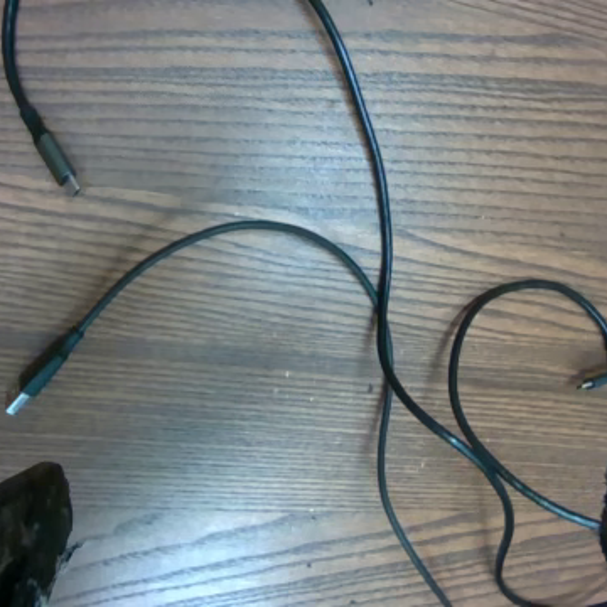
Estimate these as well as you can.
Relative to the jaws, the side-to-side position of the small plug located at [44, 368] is 14.0 centimeters left.
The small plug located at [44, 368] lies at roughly 25.6 centimeters from the camera.
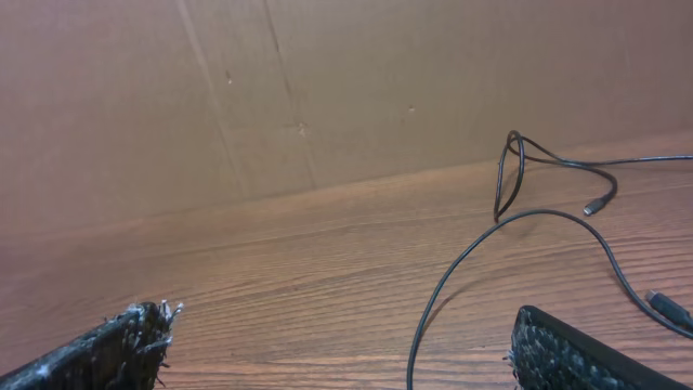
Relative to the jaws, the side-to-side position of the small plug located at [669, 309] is 24.8 centimeters right.
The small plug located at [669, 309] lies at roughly 26.7 centimeters from the camera.
